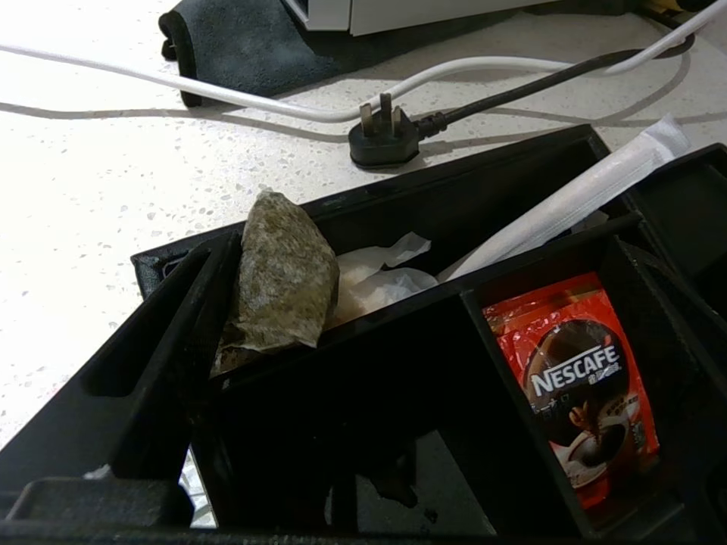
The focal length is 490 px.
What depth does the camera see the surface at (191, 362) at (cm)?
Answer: 8.7 cm.
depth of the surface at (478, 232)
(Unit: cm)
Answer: 18.3 cm.
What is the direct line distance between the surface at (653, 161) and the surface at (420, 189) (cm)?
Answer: 8.5 cm.
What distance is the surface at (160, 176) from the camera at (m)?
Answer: 0.260 m.
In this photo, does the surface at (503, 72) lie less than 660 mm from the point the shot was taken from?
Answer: Yes.
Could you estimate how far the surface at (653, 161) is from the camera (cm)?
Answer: 16.5 cm.
